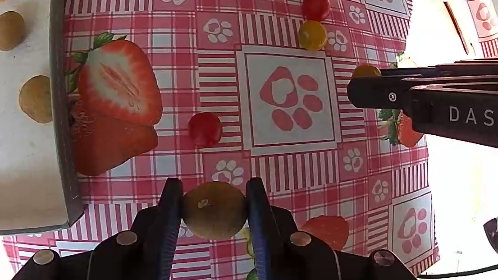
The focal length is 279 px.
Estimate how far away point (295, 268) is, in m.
0.068
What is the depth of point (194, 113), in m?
0.170
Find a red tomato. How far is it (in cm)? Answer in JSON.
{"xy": [205, 129], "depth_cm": 15.6}
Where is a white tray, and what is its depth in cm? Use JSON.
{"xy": [56, 23], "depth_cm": 13.8}
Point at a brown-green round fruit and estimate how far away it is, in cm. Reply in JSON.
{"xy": [214, 210], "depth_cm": 10.4}
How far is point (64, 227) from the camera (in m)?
0.113
